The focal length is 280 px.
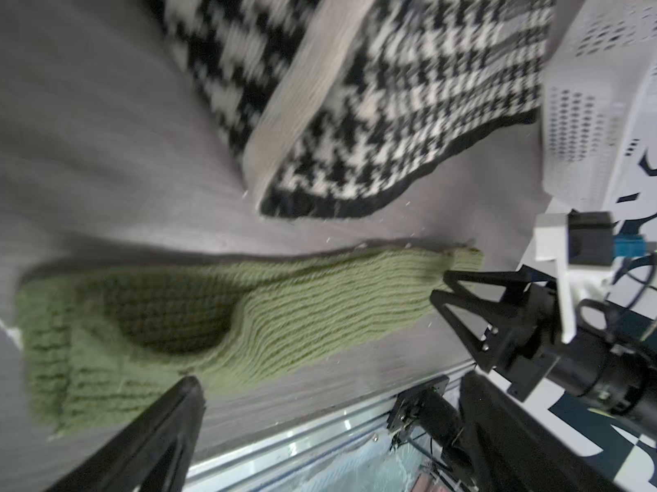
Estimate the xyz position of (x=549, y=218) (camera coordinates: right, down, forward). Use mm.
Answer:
(168, -20, 210)

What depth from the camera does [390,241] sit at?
26.9 centimetres

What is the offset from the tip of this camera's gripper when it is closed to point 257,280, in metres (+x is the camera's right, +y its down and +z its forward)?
(-0.046, -0.027, 0.085)

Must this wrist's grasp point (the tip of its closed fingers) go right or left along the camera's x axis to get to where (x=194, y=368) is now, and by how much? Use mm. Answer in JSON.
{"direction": "left", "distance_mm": 71}

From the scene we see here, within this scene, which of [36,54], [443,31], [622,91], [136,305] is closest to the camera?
[36,54]

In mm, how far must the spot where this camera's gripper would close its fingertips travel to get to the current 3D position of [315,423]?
250

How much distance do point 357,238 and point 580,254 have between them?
16.1 cm

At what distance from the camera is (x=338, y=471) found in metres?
0.391

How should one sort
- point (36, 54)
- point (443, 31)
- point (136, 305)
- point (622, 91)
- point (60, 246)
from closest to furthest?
point (36, 54) → point (60, 246) → point (136, 305) → point (443, 31) → point (622, 91)

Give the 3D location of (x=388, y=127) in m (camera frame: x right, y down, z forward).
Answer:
(0.033, -0.062, 0.151)

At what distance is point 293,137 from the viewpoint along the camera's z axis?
106mm

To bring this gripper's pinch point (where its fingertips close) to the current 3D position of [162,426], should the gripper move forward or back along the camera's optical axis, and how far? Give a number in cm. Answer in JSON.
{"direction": "back", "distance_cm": 2.2}

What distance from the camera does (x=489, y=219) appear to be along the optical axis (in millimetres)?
418

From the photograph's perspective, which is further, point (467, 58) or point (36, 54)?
point (467, 58)

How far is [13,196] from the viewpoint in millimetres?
101

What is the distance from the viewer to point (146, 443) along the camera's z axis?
69 mm

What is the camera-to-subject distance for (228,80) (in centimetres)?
10.0

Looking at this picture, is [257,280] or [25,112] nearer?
[25,112]

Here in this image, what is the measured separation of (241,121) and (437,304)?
0.246 meters

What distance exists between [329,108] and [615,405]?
0.957 feet

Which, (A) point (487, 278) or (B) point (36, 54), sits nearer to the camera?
(B) point (36, 54)

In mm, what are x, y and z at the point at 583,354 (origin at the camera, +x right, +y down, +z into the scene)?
(200, 79, 219)

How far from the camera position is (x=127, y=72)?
107 mm

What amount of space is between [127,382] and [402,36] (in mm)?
211

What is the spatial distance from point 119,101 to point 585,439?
0.890m

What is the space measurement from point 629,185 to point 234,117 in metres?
0.834

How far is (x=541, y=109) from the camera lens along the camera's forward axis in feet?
1.230
